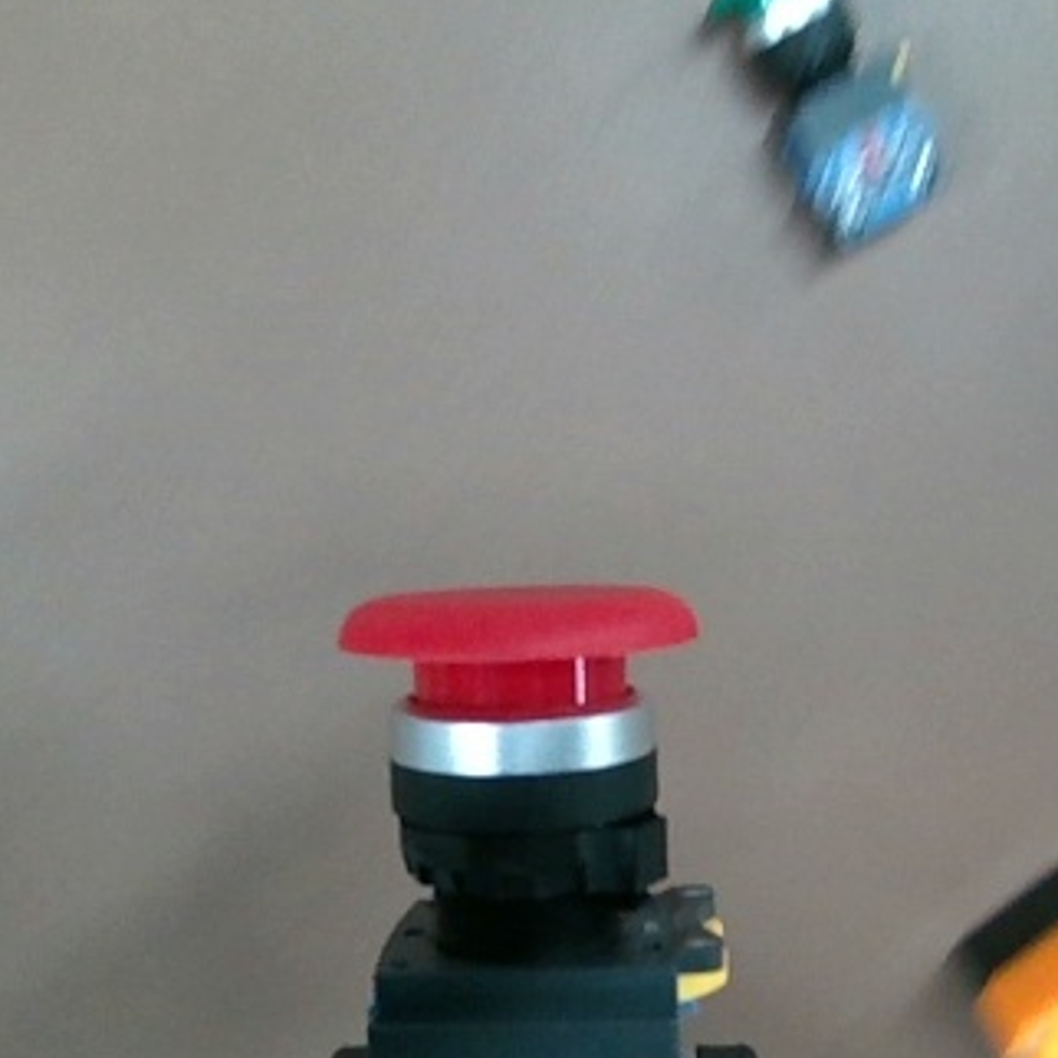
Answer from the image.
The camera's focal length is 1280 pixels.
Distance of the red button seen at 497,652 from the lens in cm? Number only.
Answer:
14.0
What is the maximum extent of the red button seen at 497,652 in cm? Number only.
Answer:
3.5
